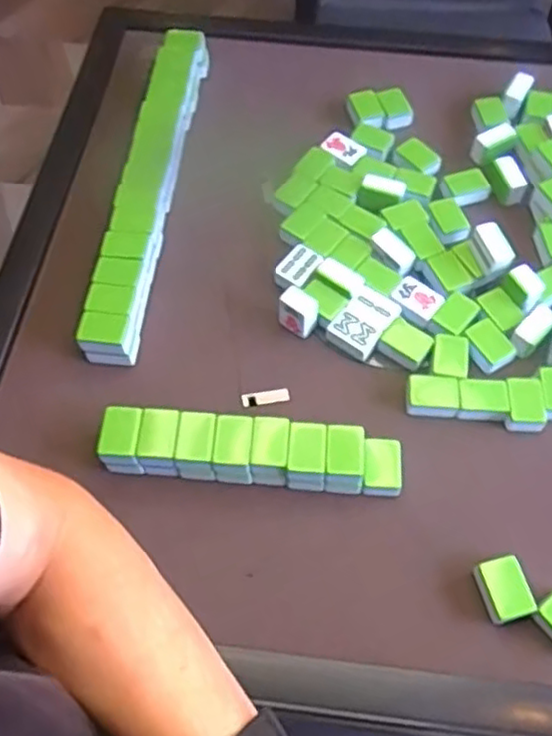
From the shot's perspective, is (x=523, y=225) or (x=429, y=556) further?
(x=523, y=225)

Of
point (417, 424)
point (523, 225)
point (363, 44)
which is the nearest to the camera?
point (417, 424)

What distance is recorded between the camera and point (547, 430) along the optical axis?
723 millimetres

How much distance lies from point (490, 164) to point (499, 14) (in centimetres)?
61.2

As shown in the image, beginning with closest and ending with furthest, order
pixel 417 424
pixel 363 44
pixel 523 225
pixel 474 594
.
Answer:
pixel 474 594
pixel 417 424
pixel 523 225
pixel 363 44

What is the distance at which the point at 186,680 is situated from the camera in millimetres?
366

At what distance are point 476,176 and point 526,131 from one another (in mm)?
94

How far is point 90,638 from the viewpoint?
14.47 inches

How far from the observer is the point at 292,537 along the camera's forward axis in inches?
27.29

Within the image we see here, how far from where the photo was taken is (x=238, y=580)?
67.6cm

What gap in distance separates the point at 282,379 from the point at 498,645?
0.334 m

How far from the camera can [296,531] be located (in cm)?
69.4

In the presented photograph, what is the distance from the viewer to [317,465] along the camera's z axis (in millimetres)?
672

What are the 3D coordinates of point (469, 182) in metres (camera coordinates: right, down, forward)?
(0.241, -0.232, 0.851)

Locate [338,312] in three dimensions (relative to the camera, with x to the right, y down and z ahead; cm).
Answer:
(7.0, -6.2, 77.0)

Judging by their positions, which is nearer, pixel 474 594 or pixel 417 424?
pixel 474 594

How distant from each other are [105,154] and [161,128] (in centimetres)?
8.5

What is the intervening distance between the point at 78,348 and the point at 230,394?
0.173m

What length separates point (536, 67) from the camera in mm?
936

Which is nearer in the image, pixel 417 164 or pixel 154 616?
pixel 154 616

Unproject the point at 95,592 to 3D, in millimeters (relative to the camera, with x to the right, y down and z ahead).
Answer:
(-95, 119, 370)

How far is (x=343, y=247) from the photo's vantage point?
0.806 m

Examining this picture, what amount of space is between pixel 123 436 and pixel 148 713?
0.349 meters
